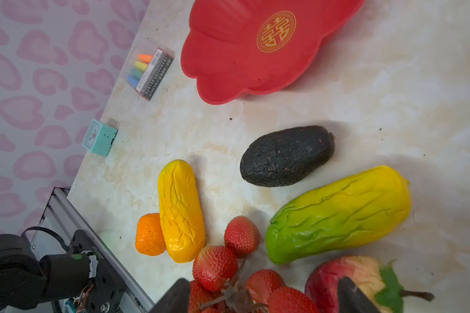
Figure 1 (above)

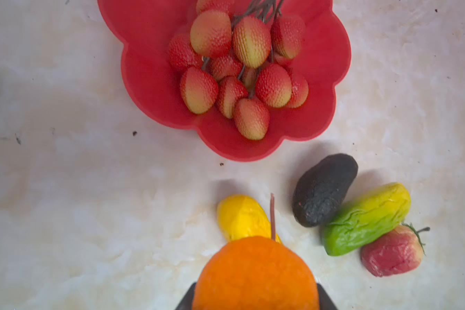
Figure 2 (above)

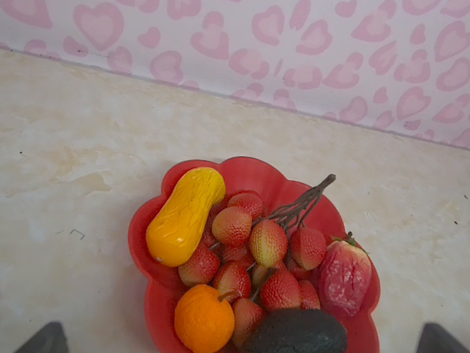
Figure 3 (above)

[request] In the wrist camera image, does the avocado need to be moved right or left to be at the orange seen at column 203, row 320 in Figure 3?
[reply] left
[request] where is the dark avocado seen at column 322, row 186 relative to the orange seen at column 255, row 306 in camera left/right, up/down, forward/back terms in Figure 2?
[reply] right by 7.0 centimeters, up by 1.8 centimeters and forward by 17.3 centimeters
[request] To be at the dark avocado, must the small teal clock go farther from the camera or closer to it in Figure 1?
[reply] closer
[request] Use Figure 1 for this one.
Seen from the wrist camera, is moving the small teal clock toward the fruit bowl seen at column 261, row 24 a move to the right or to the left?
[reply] right
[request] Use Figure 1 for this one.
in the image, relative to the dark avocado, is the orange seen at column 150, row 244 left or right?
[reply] left
